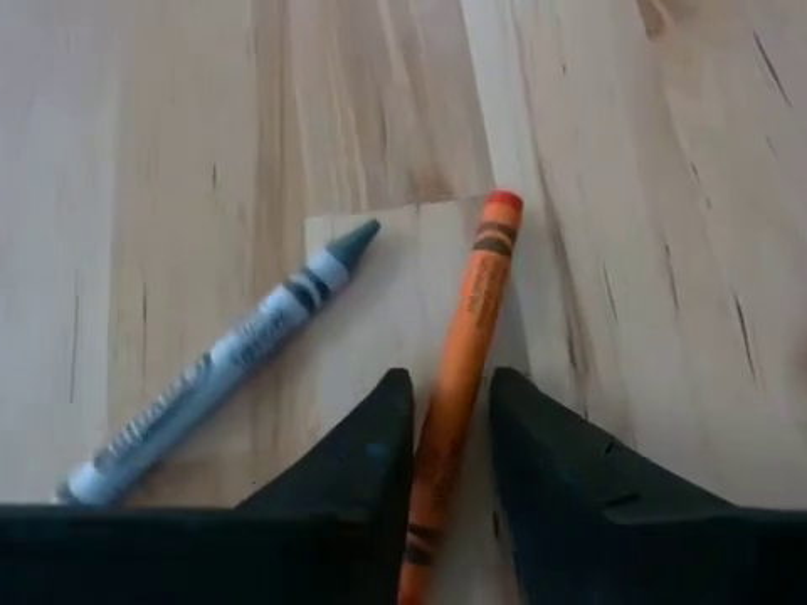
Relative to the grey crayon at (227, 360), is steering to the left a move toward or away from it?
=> toward
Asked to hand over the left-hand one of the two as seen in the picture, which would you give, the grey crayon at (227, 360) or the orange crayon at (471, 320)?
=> the grey crayon
